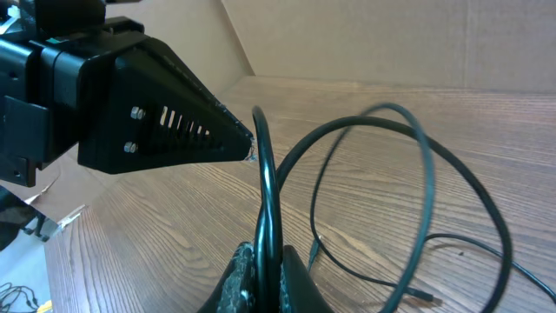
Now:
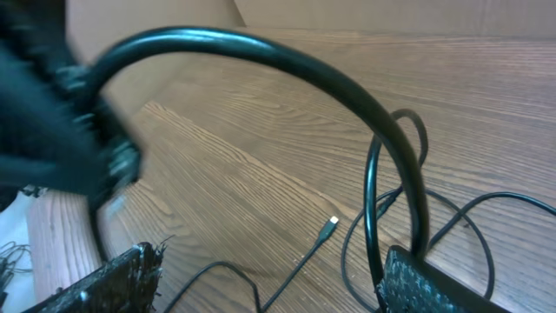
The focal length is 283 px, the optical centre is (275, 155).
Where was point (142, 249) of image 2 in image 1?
on the gripper
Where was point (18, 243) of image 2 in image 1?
[15, 284]
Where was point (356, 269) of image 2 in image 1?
[365, 295]
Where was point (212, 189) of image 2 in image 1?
[228, 223]
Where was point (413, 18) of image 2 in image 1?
[405, 72]
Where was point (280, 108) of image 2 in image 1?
[289, 149]
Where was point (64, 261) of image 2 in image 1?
[84, 294]
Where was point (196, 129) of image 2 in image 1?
[212, 169]
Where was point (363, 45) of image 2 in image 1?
[362, 94]
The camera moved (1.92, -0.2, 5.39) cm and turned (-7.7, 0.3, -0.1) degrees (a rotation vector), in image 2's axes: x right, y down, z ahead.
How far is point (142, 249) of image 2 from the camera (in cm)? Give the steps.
Same point in image 1: it moves with the camera, so can't triangulate
Depth: about 8.4 cm
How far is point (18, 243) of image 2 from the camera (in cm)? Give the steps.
Same point in image 1: (15, 284)
Lens distortion: small
Without the rotation = (15, 284) rotated by (7.7, -0.3, 0.1) degrees = (25, 241)
Parallax in x = 25 - 18 = 7 px, too small to triangulate
Depth: about 229.4 cm
